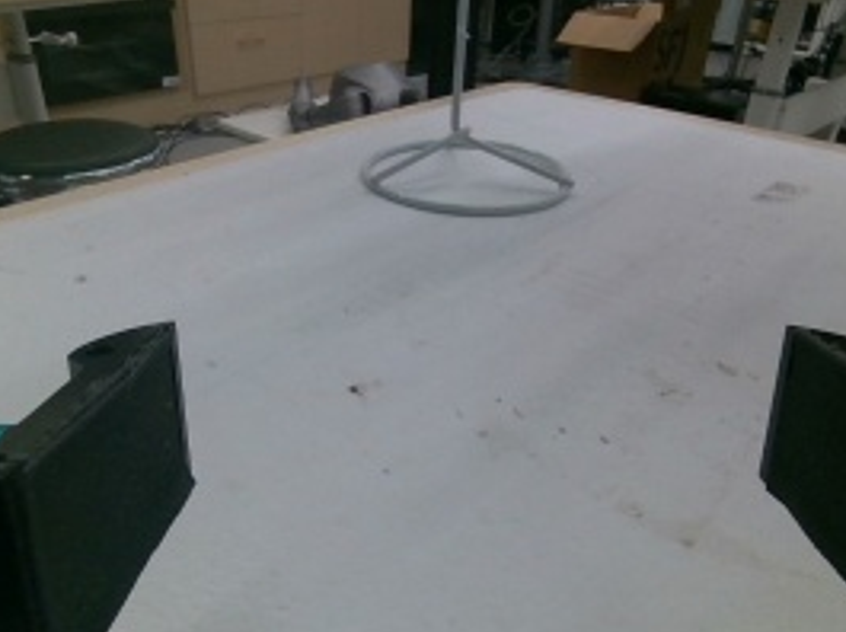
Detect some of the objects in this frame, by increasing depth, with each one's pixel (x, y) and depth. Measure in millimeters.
- cardboard box: [614, 55], 2167 mm
- wooden drawer cabinet: [253, 52], 2935 mm

